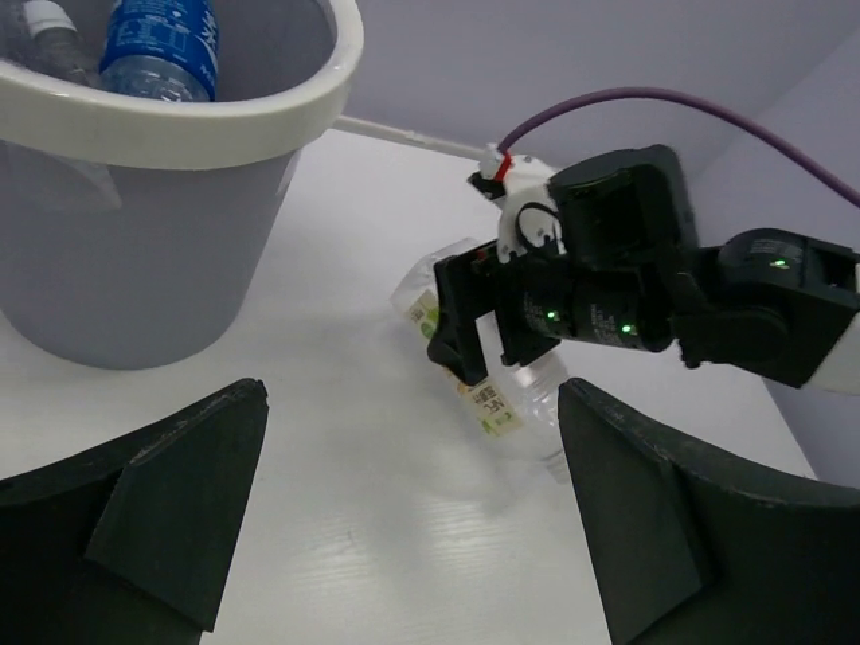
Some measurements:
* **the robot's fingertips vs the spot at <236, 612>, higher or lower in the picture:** higher
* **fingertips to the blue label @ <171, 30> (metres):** 0.284
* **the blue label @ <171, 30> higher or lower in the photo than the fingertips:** higher
